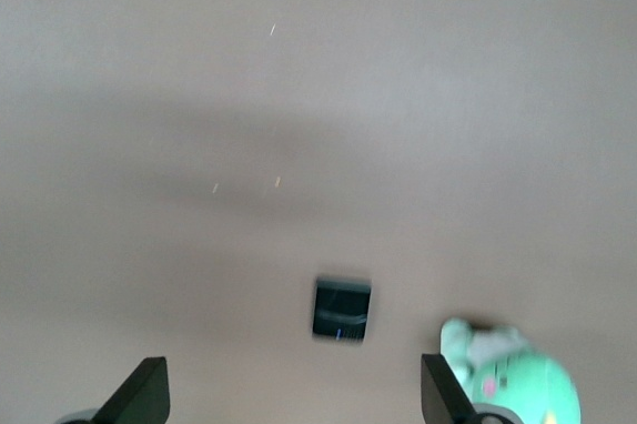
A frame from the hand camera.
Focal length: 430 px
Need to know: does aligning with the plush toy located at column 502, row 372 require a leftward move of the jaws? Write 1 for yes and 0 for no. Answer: 0
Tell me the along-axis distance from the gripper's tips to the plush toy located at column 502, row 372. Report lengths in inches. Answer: 9.9 inches
